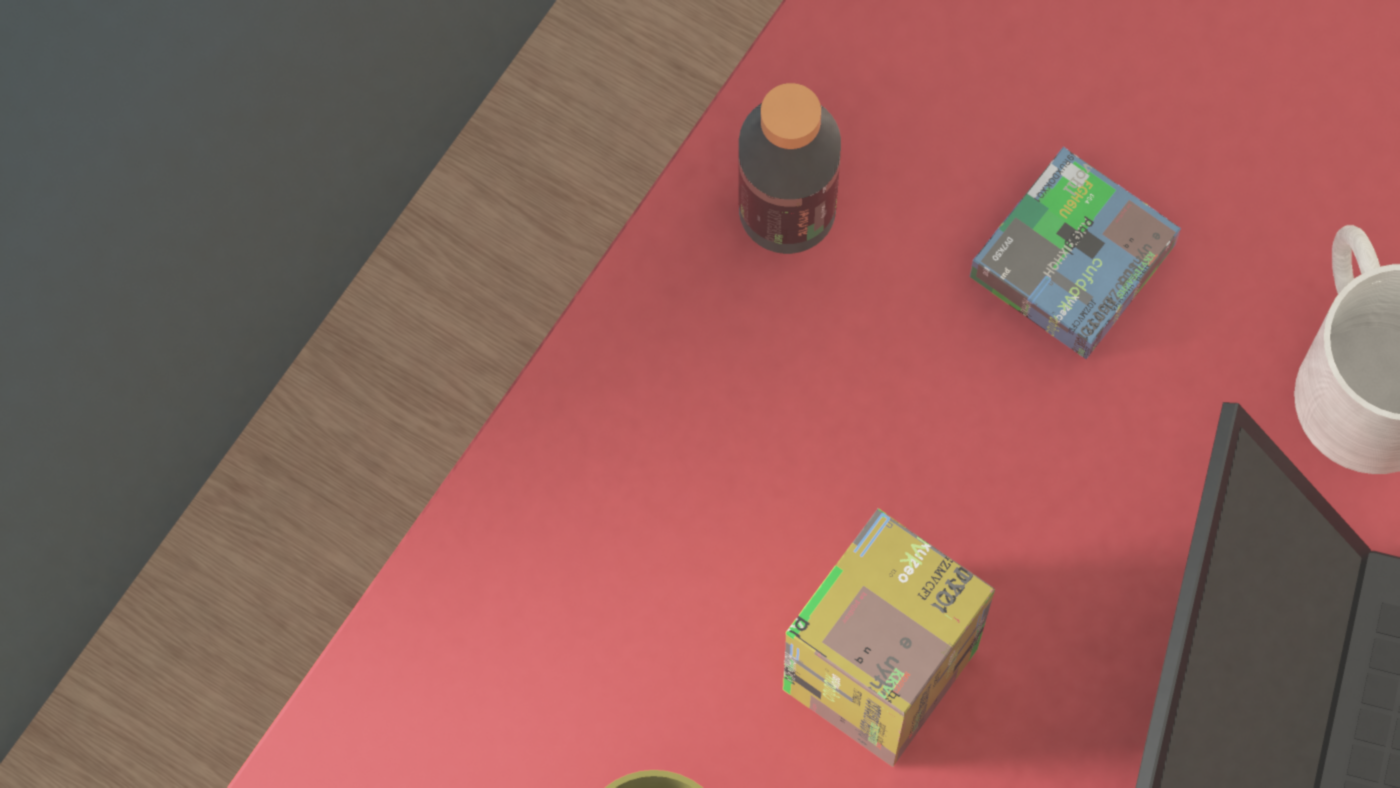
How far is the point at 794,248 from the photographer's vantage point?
173.8cm

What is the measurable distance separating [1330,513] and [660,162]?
41.66 inches

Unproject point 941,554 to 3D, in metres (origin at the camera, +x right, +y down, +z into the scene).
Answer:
(0.116, 0.077, 1.566)

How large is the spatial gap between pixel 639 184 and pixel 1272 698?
3.642 feet

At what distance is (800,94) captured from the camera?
1.630 metres

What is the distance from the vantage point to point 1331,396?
5.395ft

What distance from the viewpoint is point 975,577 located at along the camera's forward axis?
156.2 cm

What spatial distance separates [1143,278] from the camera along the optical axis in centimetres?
171.6

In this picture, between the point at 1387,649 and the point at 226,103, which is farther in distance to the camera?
the point at 226,103

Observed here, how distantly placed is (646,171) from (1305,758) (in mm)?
1096

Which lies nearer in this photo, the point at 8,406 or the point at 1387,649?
the point at 1387,649

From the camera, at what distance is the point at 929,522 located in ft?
5.572

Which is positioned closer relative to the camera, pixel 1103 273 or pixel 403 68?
pixel 1103 273

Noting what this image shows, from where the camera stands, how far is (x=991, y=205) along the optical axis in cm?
175.3

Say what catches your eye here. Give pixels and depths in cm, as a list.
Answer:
- bottle [788, 170]: 164.9 cm
- box [1074, 252]: 171.5 cm

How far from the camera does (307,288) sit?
2.484 metres

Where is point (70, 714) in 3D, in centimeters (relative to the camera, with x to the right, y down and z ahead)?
(-47.5, 24.2, 246.7)

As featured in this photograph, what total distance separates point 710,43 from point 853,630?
3.772 feet
